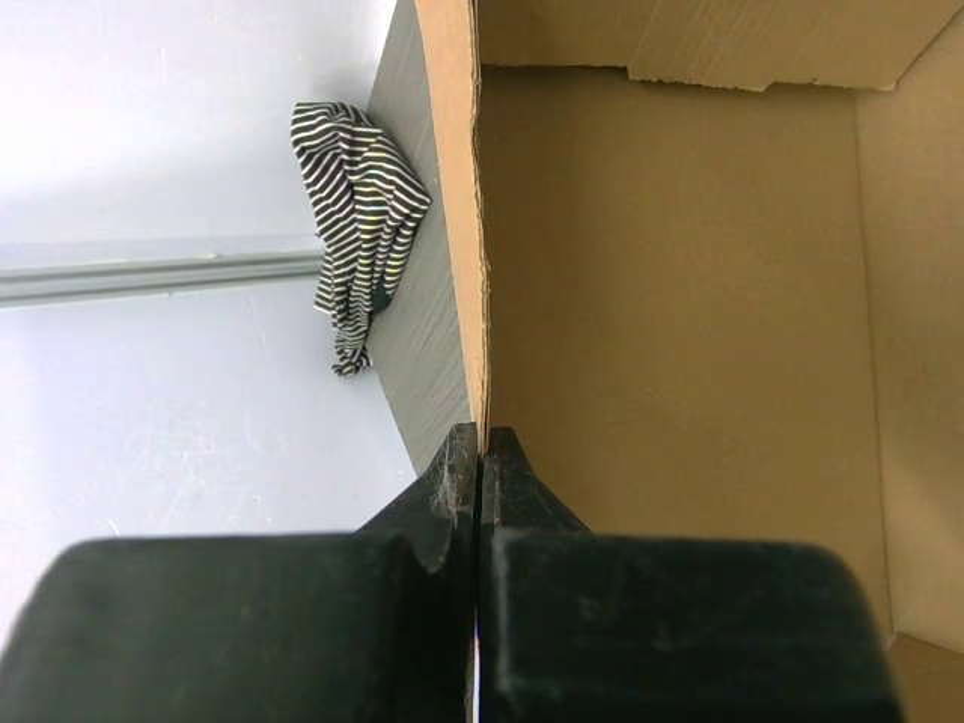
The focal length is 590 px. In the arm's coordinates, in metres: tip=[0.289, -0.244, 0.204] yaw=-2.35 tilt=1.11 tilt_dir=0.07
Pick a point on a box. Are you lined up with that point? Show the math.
Box: at (708, 277)
Going straight down, the gripper lands at: (739, 371)
Error right in the image ≈ -0.013 m
Error up in the image ≈ 0.033 m
Image right, in the arm's axes = (cos(yaw), sin(yaw)) = (cos(-2.35), sin(-2.35)) = (-0.703, -0.711)
Image up, in the arm's axes = (-sin(yaw), cos(yaw)) = (0.711, -0.703)
Move = error right × image right + error up × image up = -0.013 × (-0.703, -0.711) + 0.033 × (0.711, -0.703) = (0.033, -0.014) m
Target = tip + move = (0.289, -0.244) + (0.033, -0.014) = (0.322, -0.258) m
Distance to move = √(0.033² + (-0.014)²) = 0.036 m
Lined up (within 0.02 m)? 0.036 ≥ 0.02, so no
